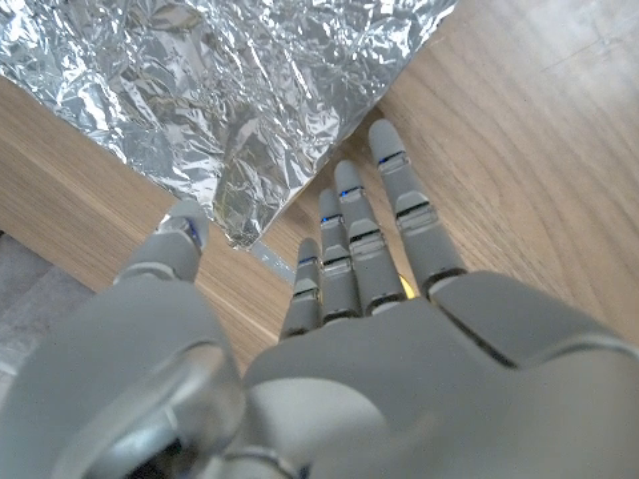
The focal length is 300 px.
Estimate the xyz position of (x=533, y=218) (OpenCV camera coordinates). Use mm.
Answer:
(124, -11, 183)

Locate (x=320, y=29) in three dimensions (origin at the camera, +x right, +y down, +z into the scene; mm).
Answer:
(0, -95, 149)

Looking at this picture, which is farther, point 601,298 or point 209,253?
point 209,253

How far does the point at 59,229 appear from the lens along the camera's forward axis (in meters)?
0.316

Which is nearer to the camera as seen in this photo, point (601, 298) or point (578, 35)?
point (578, 35)

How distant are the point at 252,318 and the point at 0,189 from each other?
301 millimetres

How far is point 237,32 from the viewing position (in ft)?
0.515

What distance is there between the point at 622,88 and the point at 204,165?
225mm

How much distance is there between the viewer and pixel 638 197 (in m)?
0.164

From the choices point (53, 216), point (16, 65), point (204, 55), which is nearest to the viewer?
point (204, 55)

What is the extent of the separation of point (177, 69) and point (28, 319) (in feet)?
1.170

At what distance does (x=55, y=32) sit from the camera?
0.177m

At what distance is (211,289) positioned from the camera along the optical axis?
0.313 m

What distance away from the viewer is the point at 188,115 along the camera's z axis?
191 mm

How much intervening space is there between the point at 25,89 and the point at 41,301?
0.875 ft

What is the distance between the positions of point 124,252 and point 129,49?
0.206m

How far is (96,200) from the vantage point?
27.0 cm

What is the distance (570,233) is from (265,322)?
0.874 ft

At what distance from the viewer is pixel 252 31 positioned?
15.5 cm

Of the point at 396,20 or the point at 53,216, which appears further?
the point at 53,216

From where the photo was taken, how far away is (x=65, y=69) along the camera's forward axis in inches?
7.44

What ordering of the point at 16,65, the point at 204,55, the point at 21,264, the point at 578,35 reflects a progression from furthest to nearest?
the point at 21,264 → the point at 16,65 → the point at 204,55 → the point at 578,35

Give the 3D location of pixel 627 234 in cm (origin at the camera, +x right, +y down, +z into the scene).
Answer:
(16.8, -0.2, 17.6)
